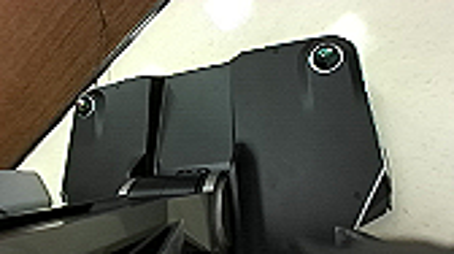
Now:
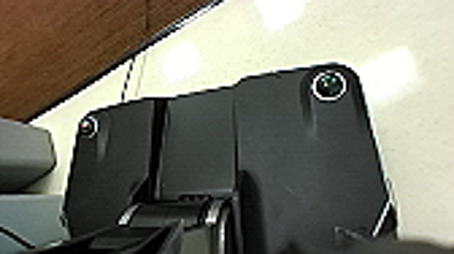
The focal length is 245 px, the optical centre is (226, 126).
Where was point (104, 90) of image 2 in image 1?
hidden
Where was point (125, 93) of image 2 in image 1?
hidden
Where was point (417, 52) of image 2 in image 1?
out of view
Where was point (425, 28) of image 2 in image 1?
out of view
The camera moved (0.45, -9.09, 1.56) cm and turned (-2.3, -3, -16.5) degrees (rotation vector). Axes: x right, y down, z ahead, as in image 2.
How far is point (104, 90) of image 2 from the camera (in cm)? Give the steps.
In image 1: hidden, so can't triangulate
Depth by eye ≈ 94.4 cm
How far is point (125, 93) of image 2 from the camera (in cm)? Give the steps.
In image 1: hidden, so can't triangulate
Depth by eye ≈ 91.1 cm
